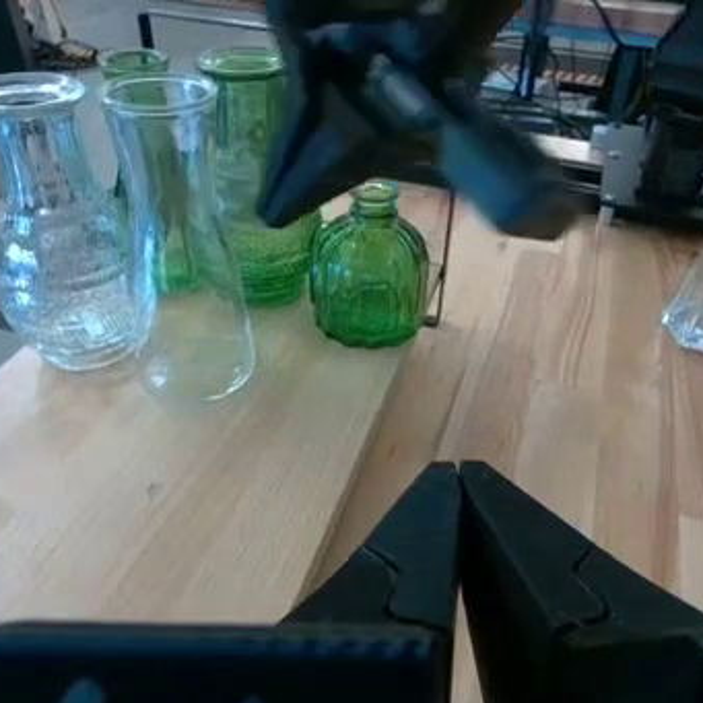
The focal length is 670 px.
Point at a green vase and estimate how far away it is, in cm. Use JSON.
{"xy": [372, 260], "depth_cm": 35.6}
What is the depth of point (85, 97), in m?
0.281
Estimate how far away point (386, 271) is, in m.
0.359
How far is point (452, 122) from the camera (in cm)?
22.1
